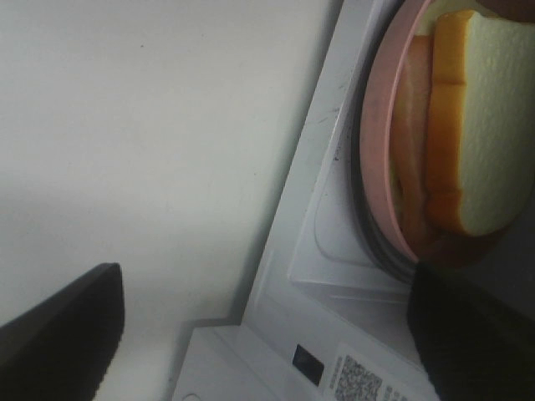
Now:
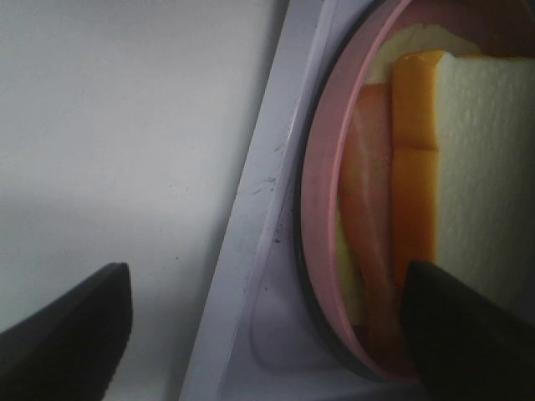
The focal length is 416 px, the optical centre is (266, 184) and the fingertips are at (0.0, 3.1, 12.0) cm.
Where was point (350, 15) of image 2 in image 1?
out of view
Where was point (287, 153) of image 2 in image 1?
[349, 89]
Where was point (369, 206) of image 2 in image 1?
[410, 130]
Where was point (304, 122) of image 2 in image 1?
[363, 66]
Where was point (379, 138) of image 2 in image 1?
[421, 77]
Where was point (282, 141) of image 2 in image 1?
[346, 80]
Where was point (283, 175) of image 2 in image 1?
[345, 106]
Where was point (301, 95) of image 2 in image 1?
[362, 45]
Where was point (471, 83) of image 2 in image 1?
[493, 37]
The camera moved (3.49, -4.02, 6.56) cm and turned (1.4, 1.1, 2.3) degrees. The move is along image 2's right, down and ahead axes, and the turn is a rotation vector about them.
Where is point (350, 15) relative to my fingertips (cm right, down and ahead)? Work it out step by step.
In image 1: out of view, so can't triangulate
Depth ≈ 21.1 cm
Right of the camera = (x - centre x) * depth / focal length = (350 - 266) * 21.1 / 416 = 4.3 cm
Down from the camera = (y - centre y) * depth / focal length = (15 - 184) * 21.1 / 416 = -8.6 cm
From the fingertips = (right, down, depth) - fingertips = (4.3, -8.6, 21.1) - (0.0, 3.1, 12.0) = (4.3, -11.7, 9.1) cm
Would closing now pinch that exact spot? no
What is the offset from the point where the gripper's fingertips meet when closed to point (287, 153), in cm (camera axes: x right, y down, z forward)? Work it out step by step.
In image 1: (349, 89)
Lens distortion: small
Corrected for the turn = (349, 89) rotated by (-1.4, -1.1, -2.3) degrees = (337, 97)
Disparity in y = 97 - 153 = -56 px
Pixels from centre = 97 - 184 = -87 px
Depth = (focal length * move down - pixels from centre * move ahead) / disparity = (416 * (-4.02) - (-87) * 6.56) / (-56) = (-1672.32 - (-570.72)) / (-56) = -1101.6 / (-56) = 19.7 cm
Right of the camera = (x - centre x) * depth / focal length = (287 - 266) * 19.7 / 416 = 1.0 cm
Down from the camera = (y - centre y) * depth / focal length = (153 - 184) * 19.7 / 416 = -1.5 cm
From the fingertips = (right, down, depth) - fingertips = (1.0, -1.5, 19.7) - (0.0, 3.1, 12.0) = (1.0, -4.6, 7.7) cm
Would closing now pinch that exact spot? no
